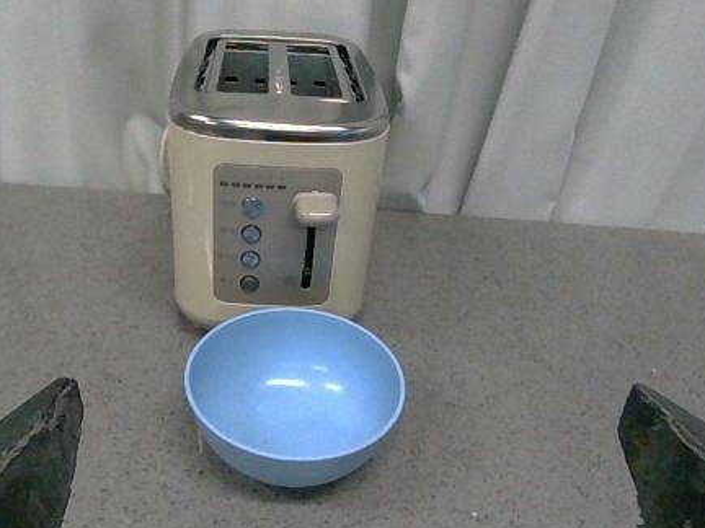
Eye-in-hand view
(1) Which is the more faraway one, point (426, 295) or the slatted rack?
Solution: Not visible.
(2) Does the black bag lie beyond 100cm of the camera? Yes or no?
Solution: Not visible.
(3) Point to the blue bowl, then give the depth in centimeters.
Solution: (294, 395), 45.6cm
